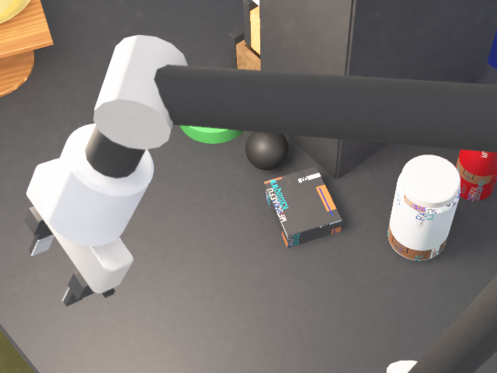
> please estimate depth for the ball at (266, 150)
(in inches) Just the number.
45.2
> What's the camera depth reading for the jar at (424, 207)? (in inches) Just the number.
39.8
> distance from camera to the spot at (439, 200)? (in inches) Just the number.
39.4
